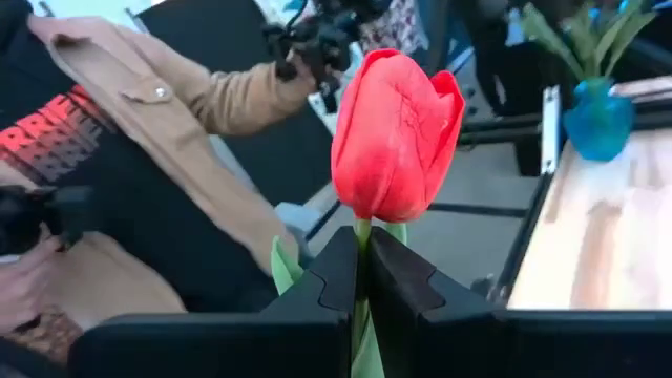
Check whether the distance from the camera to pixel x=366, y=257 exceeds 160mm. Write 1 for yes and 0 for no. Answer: 0
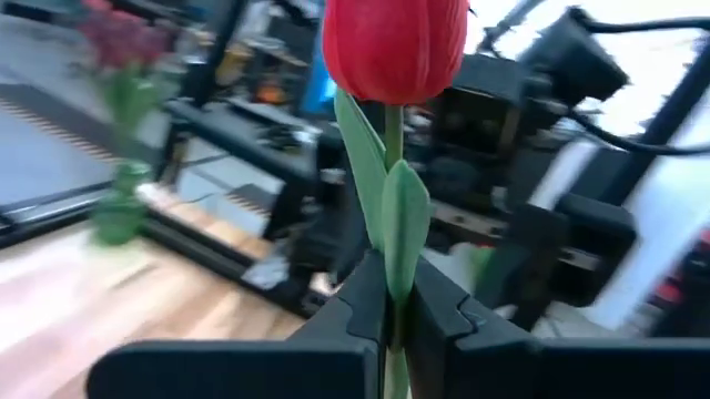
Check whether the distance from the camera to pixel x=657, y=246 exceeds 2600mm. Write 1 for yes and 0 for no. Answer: 1
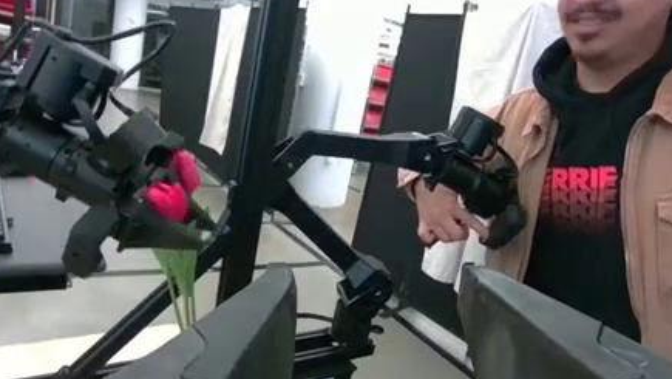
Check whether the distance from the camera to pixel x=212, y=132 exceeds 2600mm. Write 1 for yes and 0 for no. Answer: 1
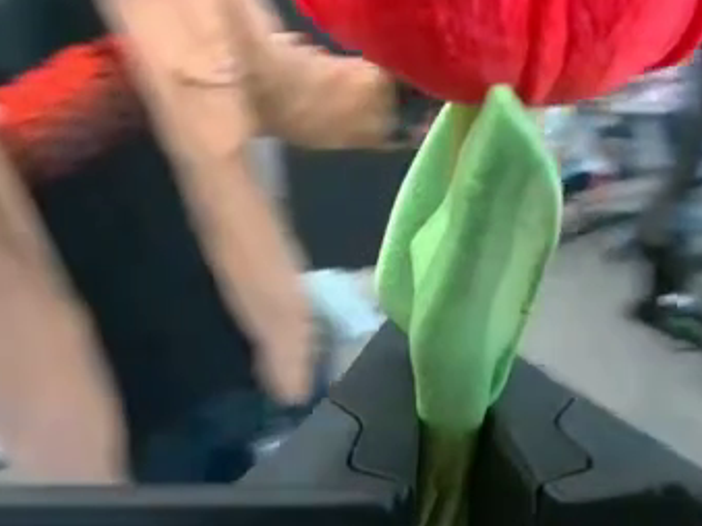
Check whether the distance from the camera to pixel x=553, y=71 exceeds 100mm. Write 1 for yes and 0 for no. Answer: 0
